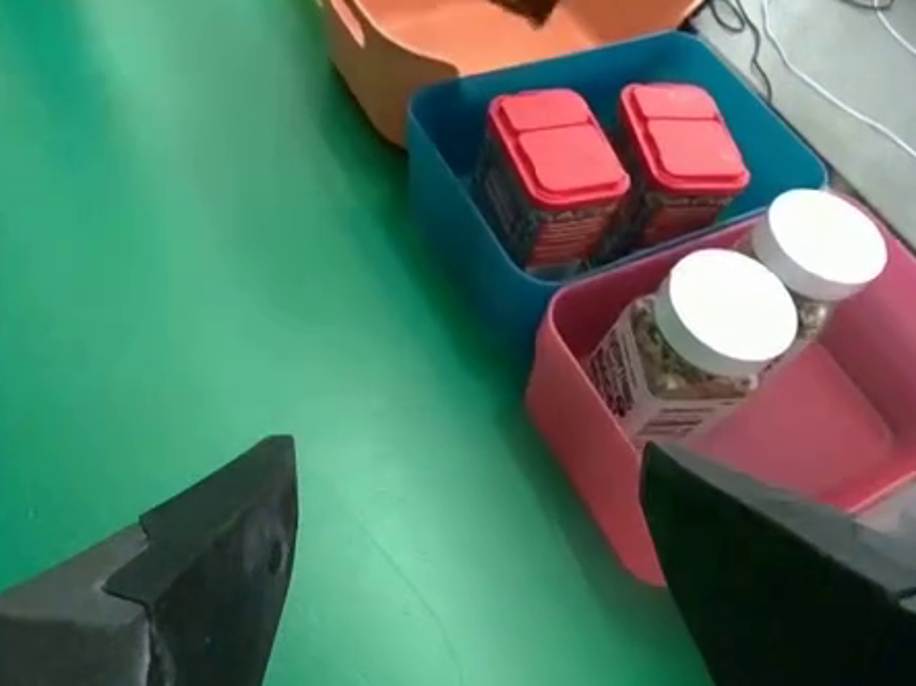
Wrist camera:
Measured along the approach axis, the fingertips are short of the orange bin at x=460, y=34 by 0.408 m.
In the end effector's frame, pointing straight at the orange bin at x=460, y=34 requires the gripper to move up.
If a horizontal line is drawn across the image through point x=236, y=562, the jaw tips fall above it.
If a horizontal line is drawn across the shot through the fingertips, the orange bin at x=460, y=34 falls above it.
